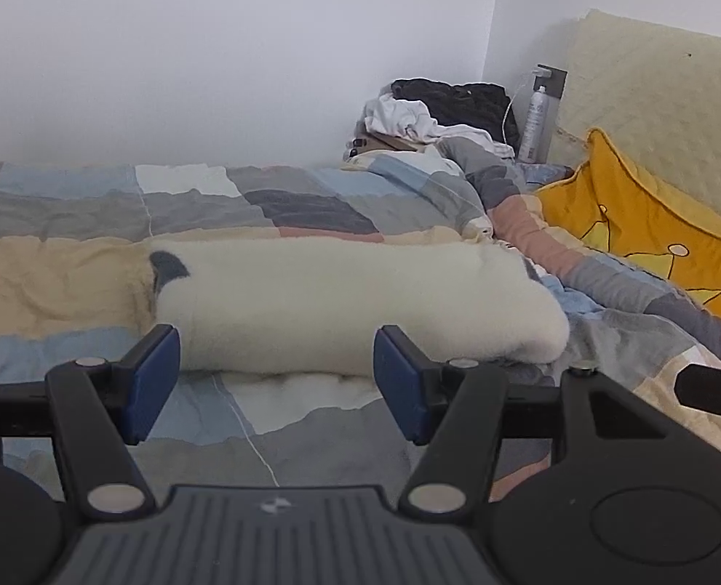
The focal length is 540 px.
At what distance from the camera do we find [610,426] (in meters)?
0.089

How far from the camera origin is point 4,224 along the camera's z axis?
66.1cm

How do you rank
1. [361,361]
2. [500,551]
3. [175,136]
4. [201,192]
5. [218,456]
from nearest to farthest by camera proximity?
[500,551], [218,456], [361,361], [201,192], [175,136]

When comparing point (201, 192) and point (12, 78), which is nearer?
point (201, 192)

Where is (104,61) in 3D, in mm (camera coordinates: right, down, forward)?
(-693, -623, 1280)

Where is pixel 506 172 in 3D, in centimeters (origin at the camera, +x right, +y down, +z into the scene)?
(30.0, -23.4, 106.6)

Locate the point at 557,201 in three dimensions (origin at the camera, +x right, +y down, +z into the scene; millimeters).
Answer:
(406, -173, 1059)

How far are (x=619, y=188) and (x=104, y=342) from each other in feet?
3.223

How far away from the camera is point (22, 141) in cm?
128.4

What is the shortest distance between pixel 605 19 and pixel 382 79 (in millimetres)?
768

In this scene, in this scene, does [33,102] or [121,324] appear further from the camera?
[33,102]

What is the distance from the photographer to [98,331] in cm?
51.5

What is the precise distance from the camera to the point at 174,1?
1.281m

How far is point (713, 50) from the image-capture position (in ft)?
3.076

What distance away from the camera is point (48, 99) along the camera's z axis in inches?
49.68

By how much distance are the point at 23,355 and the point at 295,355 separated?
263 millimetres

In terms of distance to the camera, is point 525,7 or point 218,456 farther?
point 525,7

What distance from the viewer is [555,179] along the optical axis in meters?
1.176

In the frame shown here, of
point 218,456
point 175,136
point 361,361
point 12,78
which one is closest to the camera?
point 218,456

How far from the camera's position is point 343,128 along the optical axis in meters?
1.725

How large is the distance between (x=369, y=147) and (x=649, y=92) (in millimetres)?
882

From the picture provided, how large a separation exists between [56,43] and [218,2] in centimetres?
47.3

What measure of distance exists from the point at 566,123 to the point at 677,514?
1.484 m
